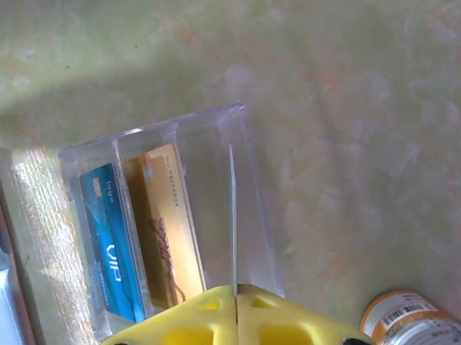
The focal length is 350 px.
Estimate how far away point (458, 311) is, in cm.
21.0
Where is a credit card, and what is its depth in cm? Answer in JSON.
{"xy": [112, 248], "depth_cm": 19.3}
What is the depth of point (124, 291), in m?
0.190
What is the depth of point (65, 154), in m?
0.225
